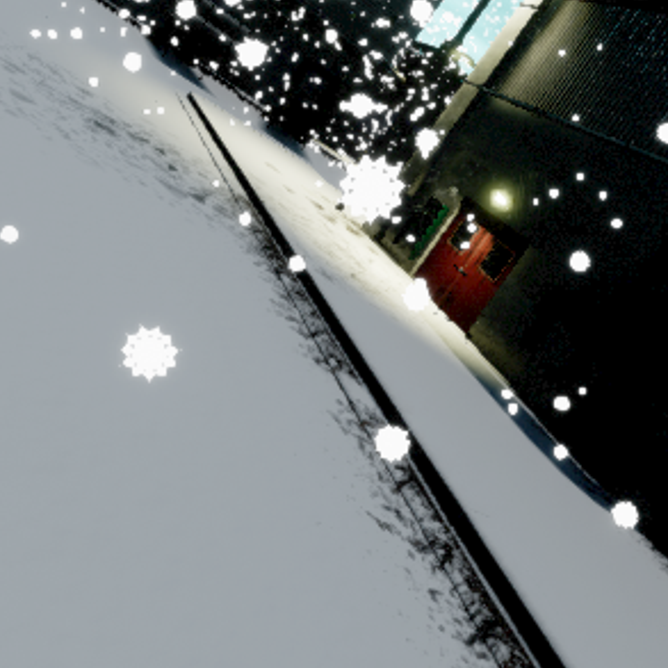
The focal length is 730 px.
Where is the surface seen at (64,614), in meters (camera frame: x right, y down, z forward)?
(-1.16, 1.19, 3.63)

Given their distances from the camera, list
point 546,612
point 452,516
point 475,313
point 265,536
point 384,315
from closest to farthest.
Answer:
point 265,536, point 546,612, point 452,516, point 384,315, point 475,313

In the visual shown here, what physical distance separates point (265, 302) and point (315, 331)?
0.75m

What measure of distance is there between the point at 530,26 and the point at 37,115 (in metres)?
12.5

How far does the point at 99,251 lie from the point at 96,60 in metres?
13.0

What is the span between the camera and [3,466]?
4168 mm

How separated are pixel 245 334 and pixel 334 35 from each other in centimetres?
455

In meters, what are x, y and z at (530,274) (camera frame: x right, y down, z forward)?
(3.90, -1.21, 14.15)

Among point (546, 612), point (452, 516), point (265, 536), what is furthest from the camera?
point (452, 516)

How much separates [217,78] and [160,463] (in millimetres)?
36816

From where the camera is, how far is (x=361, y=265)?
14639mm

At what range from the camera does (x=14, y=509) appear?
3.96 m

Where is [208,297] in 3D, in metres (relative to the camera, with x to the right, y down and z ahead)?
(-1.37, -0.46, 8.35)

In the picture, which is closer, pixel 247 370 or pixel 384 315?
pixel 247 370

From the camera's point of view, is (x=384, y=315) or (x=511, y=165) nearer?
(x=384, y=315)

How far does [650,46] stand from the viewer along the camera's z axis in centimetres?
1372

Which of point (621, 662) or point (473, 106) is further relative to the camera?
point (473, 106)

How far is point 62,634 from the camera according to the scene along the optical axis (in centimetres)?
353

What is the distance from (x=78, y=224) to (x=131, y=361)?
241 inches

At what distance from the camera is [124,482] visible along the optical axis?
4.67 meters

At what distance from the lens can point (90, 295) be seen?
6.53 meters

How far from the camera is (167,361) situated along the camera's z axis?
85.4 inches

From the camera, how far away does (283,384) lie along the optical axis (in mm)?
7519
